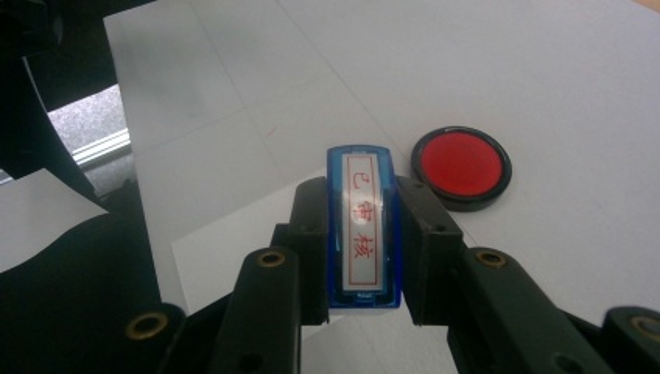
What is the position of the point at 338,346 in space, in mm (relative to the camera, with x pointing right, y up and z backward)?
(5, -93, -196)

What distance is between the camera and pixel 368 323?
202 mm

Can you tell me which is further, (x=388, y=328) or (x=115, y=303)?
(x=115, y=303)

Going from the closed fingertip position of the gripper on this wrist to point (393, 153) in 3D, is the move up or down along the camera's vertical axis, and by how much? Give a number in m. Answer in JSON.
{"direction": "up", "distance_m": 0.032}

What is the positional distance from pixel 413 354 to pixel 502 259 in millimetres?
143

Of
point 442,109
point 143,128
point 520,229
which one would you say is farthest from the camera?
point 143,128

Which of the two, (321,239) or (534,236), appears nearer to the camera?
(321,239)

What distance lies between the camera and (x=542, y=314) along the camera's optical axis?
5.5 cm

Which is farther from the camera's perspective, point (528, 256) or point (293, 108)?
point (293, 108)

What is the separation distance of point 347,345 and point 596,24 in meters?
0.374

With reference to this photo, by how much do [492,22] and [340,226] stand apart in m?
0.348

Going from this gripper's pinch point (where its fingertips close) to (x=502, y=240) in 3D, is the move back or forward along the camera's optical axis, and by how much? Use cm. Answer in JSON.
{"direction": "forward", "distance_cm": 10.7}

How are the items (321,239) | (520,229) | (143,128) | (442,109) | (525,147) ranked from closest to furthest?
(321,239) → (520,229) → (525,147) → (442,109) → (143,128)

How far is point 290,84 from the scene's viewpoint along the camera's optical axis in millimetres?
323

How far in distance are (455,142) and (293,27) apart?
230 mm

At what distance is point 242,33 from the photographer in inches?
14.82

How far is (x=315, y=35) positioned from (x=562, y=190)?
0.274m

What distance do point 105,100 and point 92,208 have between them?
140.7 cm

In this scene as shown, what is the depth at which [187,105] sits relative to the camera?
32.3cm

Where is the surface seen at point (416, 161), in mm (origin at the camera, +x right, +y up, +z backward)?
(63, 18, -246)

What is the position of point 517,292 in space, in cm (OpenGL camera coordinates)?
(3.4, -1.9, -6.1)

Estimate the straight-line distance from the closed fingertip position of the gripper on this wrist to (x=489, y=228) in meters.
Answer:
0.151

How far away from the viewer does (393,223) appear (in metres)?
0.093

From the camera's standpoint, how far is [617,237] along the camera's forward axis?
213 mm

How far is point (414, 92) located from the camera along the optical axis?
30.1 cm

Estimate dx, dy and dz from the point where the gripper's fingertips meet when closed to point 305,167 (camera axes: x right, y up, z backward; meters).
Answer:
(-0.027, 0.021, -0.156)

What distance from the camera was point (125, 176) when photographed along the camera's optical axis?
1225 millimetres
